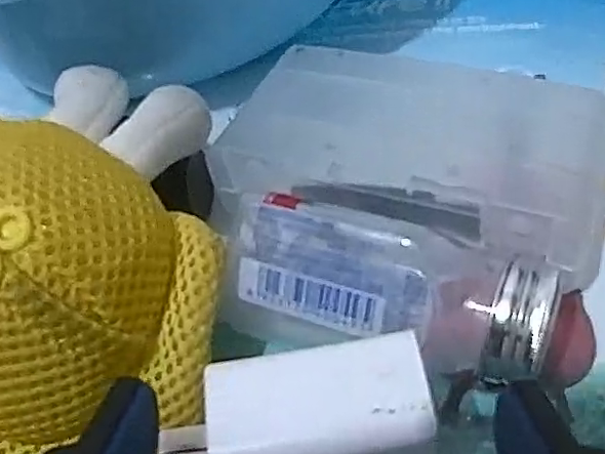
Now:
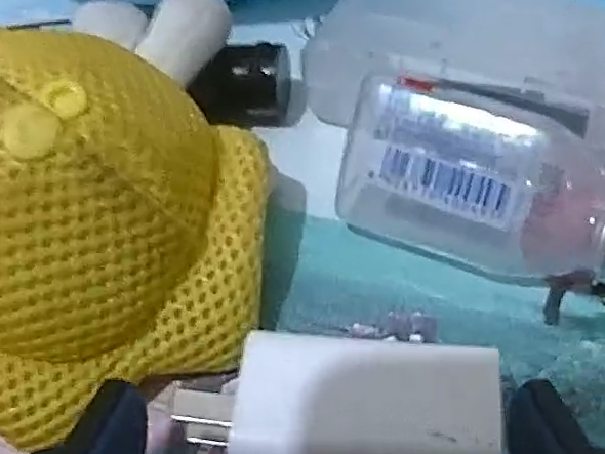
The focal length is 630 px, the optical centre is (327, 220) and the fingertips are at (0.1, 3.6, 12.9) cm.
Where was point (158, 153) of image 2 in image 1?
[99, 275]
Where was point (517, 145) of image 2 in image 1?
[383, 257]
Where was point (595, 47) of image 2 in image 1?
[498, 131]
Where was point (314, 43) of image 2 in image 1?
[218, 151]
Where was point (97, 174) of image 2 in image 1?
[39, 308]
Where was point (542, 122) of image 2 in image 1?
[411, 231]
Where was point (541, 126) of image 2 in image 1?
[410, 235]
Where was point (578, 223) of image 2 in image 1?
[457, 325]
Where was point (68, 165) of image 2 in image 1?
[11, 299]
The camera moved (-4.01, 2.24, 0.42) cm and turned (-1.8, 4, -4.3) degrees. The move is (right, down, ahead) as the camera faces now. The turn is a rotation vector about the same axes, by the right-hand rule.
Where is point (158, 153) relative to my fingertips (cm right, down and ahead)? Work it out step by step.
In image 1: (99, 275)
Lens distortion: too large to triangulate
Depth ≈ 13.2 cm
Right of the camera = (x - centre x) × depth / focal length = (158 - 327) × 13.2 / 630 = -3.5 cm
Down from the camera = (y - centre y) × depth / focal length = (153 - 220) × 13.2 / 630 = -1.4 cm
From the fingertips = (right, down, depth) - fingertips = (-3.5, -1.4, 13.2) - (0.1, 3.6, 12.9) = (-3.6, -5.0, 0.3) cm
Is that point where the fingertips would close? no
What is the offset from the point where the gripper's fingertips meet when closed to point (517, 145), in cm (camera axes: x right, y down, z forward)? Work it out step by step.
In image 1: (383, 257)
Lens distortion: small
Corrected for the turn = (383, 257) rotated by (1.8, -4, 4.3) degrees = (337, 240)
Shift in x = 337 - 517 = -180 px
Pixels from centre = 337 - 327 = 10 px
Depth = (focal length × move right - pixels from centre × move ahead) / shift = (630 × (-4.01) - 10 × 0.42) / (-180) = (-2526.3 - 4.2) / (-180) = -2530.5 / (-180) = 14.1 cm
Right of the camera ≈ 4.4 cm
Down from the camera ≈ -1.8 cm
From the fingertips = (right, down, depth) - fingertips = (4.4, -1.8, 14.1) - (0.1, 3.6, 12.9) = (4.3, -5.4, 1.2) cm
Is that point where the fingertips would close? no
